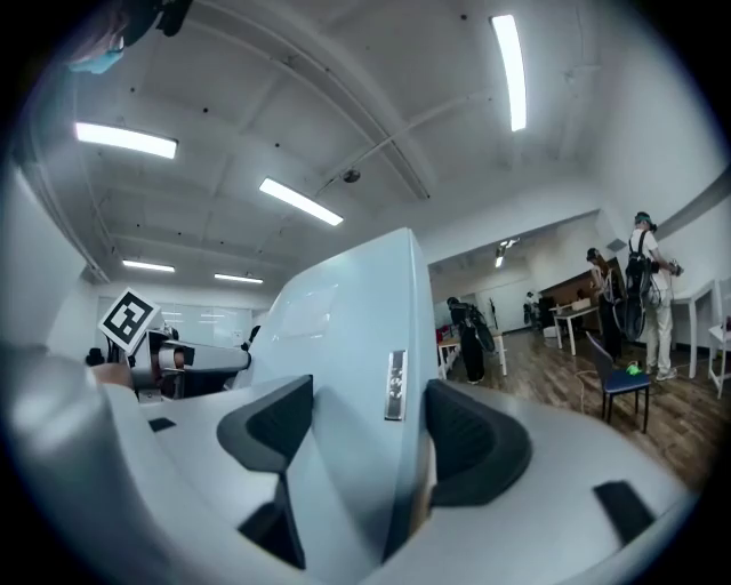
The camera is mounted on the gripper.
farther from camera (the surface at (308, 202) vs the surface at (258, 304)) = surface at (258, 304)
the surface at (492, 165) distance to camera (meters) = 2.21
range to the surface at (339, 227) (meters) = 3.87
